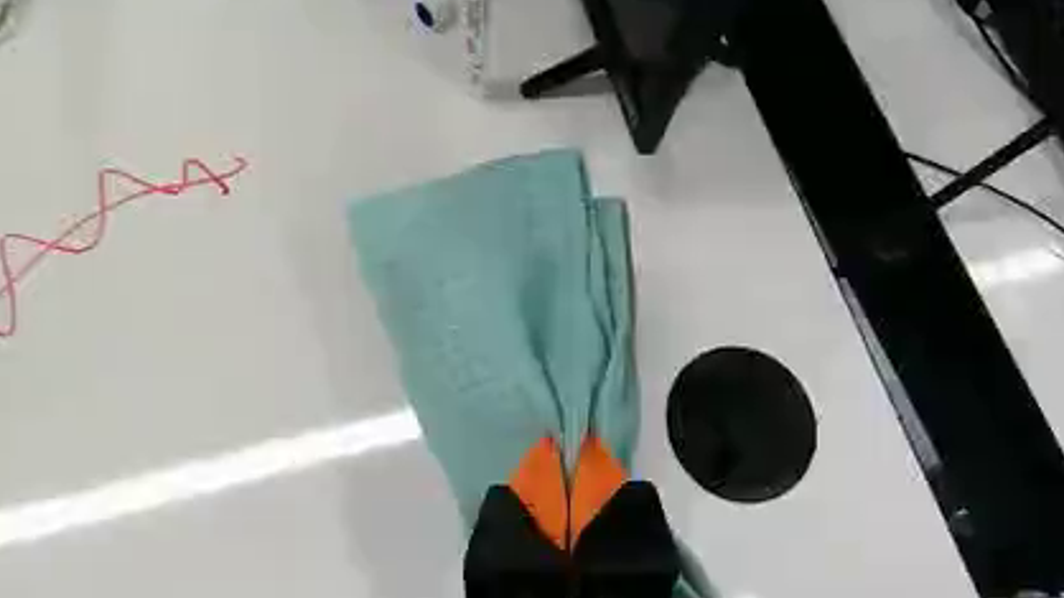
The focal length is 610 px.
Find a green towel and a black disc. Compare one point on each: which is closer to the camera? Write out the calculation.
Green towel: pixel (505, 271), depth ≈ 19.8 cm
Black disc: pixel (742, 426), depth ≈ 34.9 cm
Depths: 19.8 < 34.9
Closer to the camera: green towel
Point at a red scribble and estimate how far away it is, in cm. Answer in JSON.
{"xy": [16, 265], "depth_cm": 31.9}
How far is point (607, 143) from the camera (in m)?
0.39
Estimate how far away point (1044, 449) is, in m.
0.38
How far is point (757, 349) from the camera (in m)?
0.37
